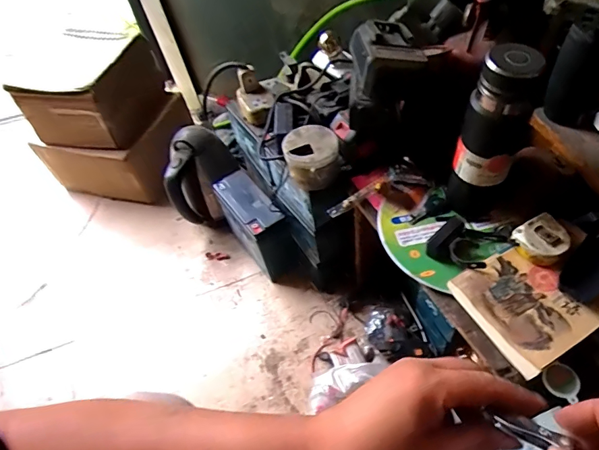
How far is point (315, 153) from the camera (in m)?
0.631
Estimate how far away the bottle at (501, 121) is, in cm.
55.8
